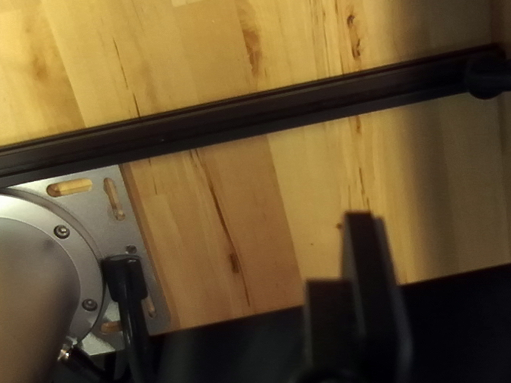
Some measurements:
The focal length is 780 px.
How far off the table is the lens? The lens's height over the table is 45.7 cm.
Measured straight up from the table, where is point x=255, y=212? Point x=255, y=212 is 0.0 cm above the table.
